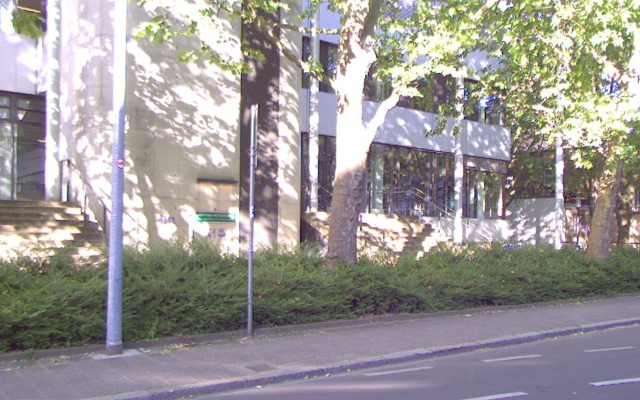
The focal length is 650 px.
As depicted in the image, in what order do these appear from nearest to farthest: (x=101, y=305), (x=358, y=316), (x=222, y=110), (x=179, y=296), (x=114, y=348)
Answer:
(x=114, y=348) → (x=101, y=305) → (x=179, y=296) → (x=358, y=316) → (x=222, y=110)

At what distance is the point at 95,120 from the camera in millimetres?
16845

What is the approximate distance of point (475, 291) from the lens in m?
12.7

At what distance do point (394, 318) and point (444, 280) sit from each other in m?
1.92

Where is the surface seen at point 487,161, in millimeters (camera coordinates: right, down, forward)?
(8714, -1927, 33605)

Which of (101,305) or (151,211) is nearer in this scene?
(101,305)

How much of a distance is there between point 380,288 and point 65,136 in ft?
34.6

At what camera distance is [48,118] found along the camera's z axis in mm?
16531

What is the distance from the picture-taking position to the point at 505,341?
9.84m

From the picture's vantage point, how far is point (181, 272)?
9.71m

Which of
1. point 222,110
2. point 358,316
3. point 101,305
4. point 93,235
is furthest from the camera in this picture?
point 222,110

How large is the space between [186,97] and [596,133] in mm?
10417

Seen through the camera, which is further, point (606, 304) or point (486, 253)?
point (486, 253)

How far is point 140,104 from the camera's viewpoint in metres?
17.0

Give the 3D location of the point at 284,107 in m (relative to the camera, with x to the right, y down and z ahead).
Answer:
(-1.05, -2.68, 19.77)

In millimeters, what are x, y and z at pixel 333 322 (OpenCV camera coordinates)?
(218, 1892, 10300)

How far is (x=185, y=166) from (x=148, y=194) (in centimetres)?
130

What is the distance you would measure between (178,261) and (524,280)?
7819 mm

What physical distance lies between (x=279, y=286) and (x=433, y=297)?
345 cm

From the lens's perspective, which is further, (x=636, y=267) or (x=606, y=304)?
(x=636, y=267)

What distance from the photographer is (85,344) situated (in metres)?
7.99

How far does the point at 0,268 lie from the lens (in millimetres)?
8614

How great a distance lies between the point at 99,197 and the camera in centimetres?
1670
